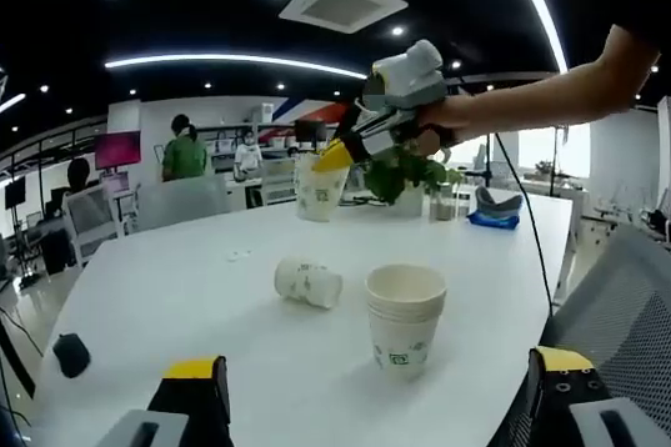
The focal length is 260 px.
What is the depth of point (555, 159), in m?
2.460
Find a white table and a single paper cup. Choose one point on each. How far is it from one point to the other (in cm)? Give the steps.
White table: pixel (220, 309), depth ≈ 34.7 cm
Single paper cup: pixel (310, 282), depth ≈ 35.7 cm
Difference in the image plane ≈ 15.8 cm
Depth difference = 35.7 − 34.7 = 1.0 cm
Straight-line distance = √(difference in the image plane² + depth difference²) = √(15.8² + 1.0²) = 15.8 cm
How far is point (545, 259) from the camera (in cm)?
53.2
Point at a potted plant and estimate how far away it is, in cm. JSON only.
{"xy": [405, 171], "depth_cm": 86.0}
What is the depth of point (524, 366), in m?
0.235
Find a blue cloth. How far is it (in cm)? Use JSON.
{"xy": [491, 219], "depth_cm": 80.7}
